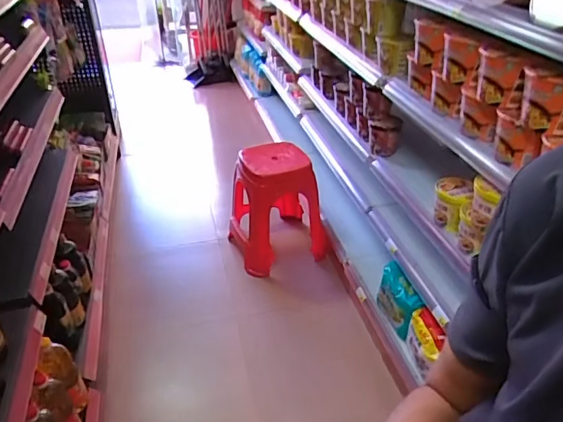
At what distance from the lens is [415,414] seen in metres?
0.377

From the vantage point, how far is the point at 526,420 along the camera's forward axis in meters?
0.256

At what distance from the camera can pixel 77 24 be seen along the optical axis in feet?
6.597

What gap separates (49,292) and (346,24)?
1322 millimetres

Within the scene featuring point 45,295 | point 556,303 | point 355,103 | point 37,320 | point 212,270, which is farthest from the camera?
point 212,270

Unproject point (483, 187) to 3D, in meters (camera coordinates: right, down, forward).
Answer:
(0.438, -0.051, 1.041)

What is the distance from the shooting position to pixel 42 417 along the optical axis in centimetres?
106.0

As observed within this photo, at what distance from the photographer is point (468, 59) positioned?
106.5 centimetres

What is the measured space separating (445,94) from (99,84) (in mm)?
1738

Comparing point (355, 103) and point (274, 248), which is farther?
point (274, 248)

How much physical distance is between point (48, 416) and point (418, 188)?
127.7 centimetres

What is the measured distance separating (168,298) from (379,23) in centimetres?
119.5

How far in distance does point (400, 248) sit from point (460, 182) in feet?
1.105

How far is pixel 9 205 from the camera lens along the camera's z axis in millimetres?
1156

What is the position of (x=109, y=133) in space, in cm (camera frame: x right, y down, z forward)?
(-84.8, -38.1, 236.7)

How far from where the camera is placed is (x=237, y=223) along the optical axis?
1.981 metres

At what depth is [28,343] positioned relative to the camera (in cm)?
110.8

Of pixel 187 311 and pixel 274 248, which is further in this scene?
pixel 274 248

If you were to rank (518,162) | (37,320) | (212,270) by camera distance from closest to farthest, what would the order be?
(518,162)
(37,320)
(212,270)

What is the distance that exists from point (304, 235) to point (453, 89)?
111.0 centimetres

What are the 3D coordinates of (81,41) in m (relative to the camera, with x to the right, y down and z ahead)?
(-0.856, -0.725, 2.057)

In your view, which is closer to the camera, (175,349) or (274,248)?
(175,349)

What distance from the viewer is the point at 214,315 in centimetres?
180.2
